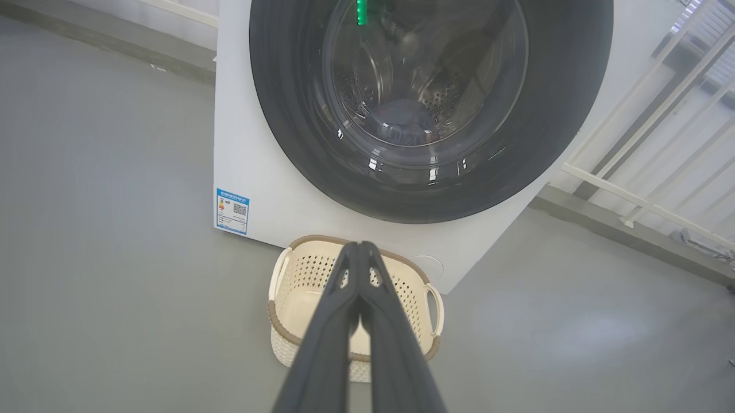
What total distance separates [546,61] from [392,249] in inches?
16.56

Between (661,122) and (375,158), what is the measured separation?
5.131ft

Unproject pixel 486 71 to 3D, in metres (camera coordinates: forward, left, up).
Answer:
(0.405, -0.174, 0.188)

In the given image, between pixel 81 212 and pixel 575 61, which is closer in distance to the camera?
pixel 575 61

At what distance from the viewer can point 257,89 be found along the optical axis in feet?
1.321

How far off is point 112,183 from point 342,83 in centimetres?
59.8

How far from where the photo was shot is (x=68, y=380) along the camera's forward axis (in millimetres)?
351

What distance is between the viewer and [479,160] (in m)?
0.445

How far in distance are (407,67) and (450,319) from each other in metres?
0.548

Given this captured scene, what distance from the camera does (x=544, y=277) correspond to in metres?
0.938

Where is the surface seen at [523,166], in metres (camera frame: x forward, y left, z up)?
(0.423, -0.239, 0.051)

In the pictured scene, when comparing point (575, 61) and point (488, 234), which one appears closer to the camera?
point (575, 61)

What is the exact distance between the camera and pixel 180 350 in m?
0.429

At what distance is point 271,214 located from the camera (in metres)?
0.573

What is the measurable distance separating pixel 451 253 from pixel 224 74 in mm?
532

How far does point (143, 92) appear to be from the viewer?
92.5 centimetres

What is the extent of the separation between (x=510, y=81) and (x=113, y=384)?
27.54 inches

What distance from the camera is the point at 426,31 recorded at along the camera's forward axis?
39.9cm

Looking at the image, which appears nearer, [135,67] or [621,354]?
[621,354]

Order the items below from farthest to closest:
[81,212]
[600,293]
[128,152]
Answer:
[600,293] > [128,152] > [81,212]

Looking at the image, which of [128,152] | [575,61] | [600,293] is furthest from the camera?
[600,293]

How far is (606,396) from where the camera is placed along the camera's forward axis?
2.058ft

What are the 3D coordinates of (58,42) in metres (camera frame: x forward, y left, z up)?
(0.949, 1.131, 0.583)
